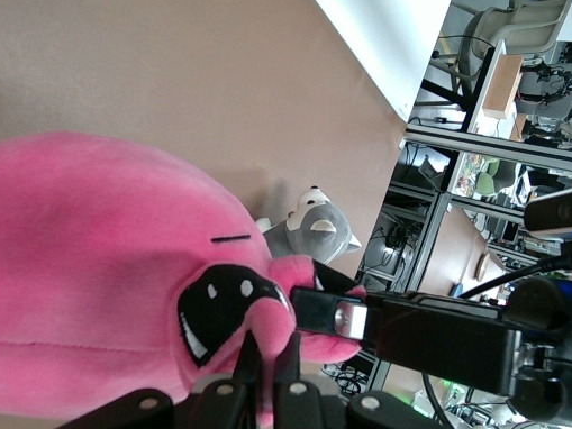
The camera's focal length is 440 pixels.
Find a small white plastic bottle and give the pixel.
Small white plastic bottle not visible

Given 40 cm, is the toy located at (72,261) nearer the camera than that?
Yes

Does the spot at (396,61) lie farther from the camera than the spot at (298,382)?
Yes

